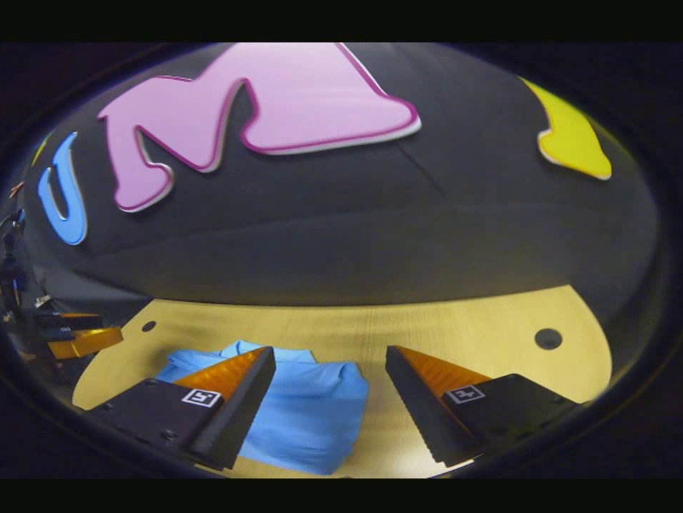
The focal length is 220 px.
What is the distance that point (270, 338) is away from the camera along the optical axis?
1.144 feet

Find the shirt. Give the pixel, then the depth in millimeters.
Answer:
(305, 413), 203 millimeters

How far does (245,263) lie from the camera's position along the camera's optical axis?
296 mm

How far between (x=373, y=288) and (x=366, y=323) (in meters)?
0.080

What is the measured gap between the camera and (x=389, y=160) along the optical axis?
181 millimetres

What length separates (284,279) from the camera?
321 millimetres

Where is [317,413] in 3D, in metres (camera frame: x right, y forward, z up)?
(-0.026, 0.204, -0.230)

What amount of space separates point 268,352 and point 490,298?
419 mm

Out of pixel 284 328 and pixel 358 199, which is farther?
pixel 284 328

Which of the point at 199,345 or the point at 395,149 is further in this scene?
the point at 199,345

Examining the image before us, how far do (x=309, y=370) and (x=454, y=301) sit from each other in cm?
29.4

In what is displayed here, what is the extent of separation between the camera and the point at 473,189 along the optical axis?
0.191 m

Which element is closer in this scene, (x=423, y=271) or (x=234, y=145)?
(x=234, y=145)

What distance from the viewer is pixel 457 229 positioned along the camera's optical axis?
0.778 feet

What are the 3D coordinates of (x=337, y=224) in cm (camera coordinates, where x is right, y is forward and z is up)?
(-0.4, 24.1, 4.0)

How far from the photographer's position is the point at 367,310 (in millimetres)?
388

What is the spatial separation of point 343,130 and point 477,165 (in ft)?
0.470

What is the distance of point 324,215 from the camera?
0.232 m
